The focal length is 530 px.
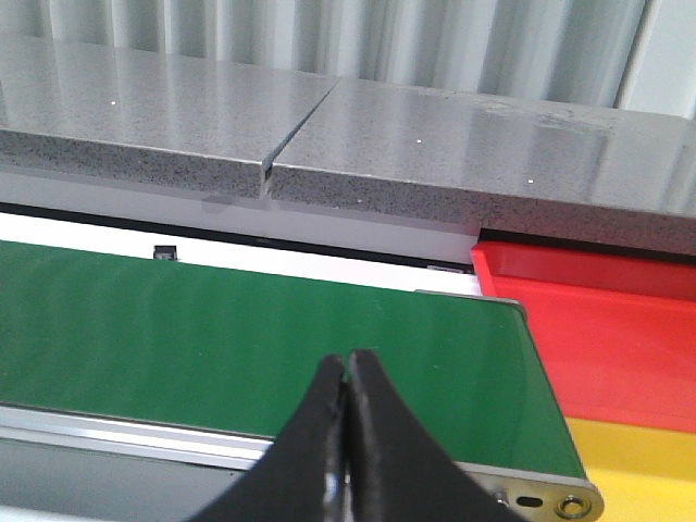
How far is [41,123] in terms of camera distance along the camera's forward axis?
56.9 centimetres

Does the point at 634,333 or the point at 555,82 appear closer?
the point at 634,333

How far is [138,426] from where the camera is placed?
25.0 cm

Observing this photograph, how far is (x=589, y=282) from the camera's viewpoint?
1.785ft

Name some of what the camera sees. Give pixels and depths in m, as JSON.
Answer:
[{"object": "red tray", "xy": [609, 327], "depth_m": 0.488}]

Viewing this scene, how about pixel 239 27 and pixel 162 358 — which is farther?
pixel 239 27

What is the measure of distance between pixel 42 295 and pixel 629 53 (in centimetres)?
104.4

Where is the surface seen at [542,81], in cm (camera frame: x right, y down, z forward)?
(37.1, -31.4, 101.3)

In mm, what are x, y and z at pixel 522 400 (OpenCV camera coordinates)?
(96, 82, 290)

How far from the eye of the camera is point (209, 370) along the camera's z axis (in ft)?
0.938

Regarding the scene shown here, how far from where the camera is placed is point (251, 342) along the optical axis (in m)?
0.311

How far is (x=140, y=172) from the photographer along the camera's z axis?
54.3cm

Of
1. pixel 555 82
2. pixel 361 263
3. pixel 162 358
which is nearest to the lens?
pixel 162 358

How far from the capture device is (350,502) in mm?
97

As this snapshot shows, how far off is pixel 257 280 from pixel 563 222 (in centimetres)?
30.9

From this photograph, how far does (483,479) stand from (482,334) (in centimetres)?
11.3

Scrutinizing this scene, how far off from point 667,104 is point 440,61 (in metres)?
0.427

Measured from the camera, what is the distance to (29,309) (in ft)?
1.044
